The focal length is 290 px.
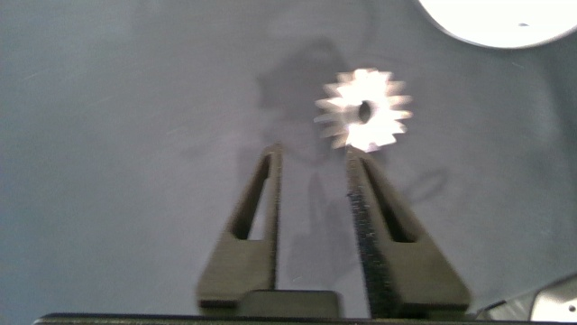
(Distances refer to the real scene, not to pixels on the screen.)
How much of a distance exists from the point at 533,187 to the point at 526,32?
11.4cm

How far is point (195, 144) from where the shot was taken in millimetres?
214

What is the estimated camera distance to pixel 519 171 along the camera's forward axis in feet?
0.71

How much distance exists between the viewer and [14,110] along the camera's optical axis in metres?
0.21

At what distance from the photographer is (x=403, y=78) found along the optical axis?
0.20 metres

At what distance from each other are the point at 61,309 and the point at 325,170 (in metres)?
0.27

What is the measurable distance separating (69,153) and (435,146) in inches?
10.70

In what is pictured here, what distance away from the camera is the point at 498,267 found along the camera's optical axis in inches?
9.53

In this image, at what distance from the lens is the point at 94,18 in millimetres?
190

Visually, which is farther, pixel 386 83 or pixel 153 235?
pixel 153 235

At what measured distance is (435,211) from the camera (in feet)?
0.75

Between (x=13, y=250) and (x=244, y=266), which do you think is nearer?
(x=244, y=266)

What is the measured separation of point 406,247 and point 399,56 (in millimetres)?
157

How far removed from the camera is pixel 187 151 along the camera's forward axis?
216mm

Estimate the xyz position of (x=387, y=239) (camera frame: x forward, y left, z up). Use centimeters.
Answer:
(7.9, -2.7, -2.1)

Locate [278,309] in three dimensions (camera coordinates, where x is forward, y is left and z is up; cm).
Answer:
(6.2, 0.2, -3.1)

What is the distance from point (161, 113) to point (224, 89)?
4.8cm

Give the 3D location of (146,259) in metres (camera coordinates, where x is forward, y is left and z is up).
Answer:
(0.243, 0.119, -0.081)

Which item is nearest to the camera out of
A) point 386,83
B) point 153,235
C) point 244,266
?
point 244,266

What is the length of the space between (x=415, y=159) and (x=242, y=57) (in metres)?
0.14

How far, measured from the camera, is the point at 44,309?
0.846 ft

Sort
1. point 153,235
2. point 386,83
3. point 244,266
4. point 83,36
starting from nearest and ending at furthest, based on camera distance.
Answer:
point 244,266
point 386,83
point 83,36
point 153,235

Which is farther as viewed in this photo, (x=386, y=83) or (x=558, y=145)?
(x=558, y=145)
